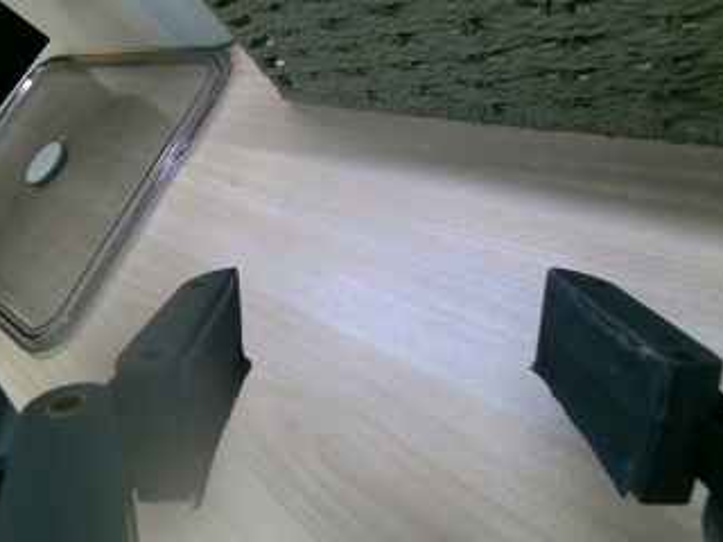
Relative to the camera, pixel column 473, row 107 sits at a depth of 6.8 inches.
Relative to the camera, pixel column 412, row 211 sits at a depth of 7.0 inches.
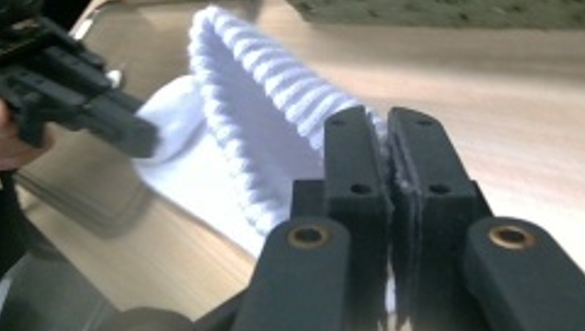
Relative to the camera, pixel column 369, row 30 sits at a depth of 11.1 inches.
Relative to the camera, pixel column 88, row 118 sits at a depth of 11.9 inches.
